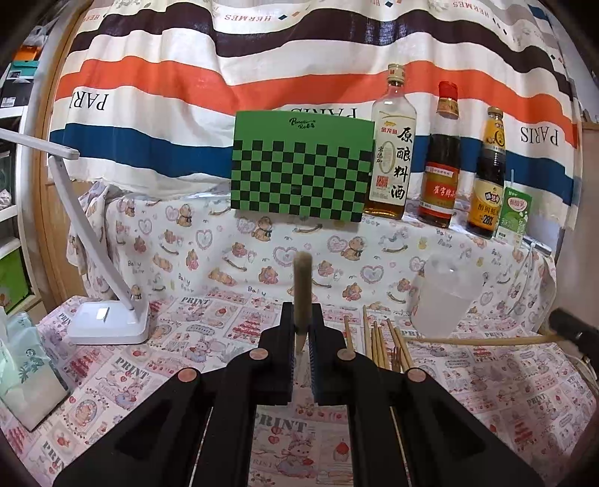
- distance from camera to the surface at (414, 140)? Give it in centimeters.
= 28.5
- How much farther from the camera is the surface at (254, 85) than the surface at (227, 382)? Give it in centimeters.
= 22.7
- quick q: the surface at (240, 193) under 50 cm from the cam?
= yes
- how far away is the surface at (422, 237) from the camera in this shot
Give it in centimeters.
= 30.5
- What depth does the camera see the surface at (338, 87) at? Give it in centimeters.
= 32.5
- From the viewpoint of this shot, is the surface at (124, 152) under 52 cm away?
= yes
- Tell me the distance between the surface at (254, 85) and the surface at (124, 152). Give it in centimeters.
= 24.2
